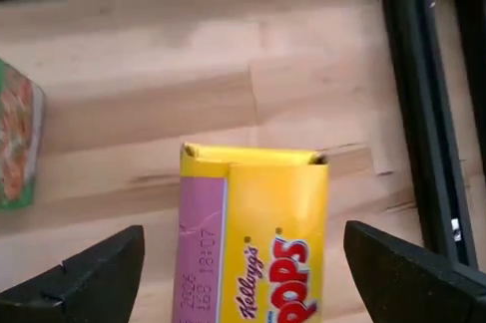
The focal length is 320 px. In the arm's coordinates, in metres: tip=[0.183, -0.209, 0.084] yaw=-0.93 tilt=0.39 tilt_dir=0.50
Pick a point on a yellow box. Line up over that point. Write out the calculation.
Yellow box: at (253, 248)
Where the gripper would land: (249, 235)
Error right in the picture ≈ -0.004 m
Error up in the picture ≈ 0.000 m
Picture right, in the arm's axes = (cos(yaw), sin(yaw)) = (cos(-0.93), sin(-0.93)) = (0.598, -0.802)
Picture up, in the arm's axes = (-sin(yaw), cos(yaw)) = (0.802, 0.598)
Move = error right × picture right + error up × picture up = -0.004 × (0.598, -0.802) + 0.000 × (0.802, 0.598) = (-0.002, 0.003) m
Goal = tip + move = (0.183, -0.209) + (-0.002, 0.003) = (0.181, -0.206) m
Length of the move = √((-0.002)² + 0.003²) = 0.004 m
Already lined up (within 0.02 m)? 0.004 < 0.02, so yes
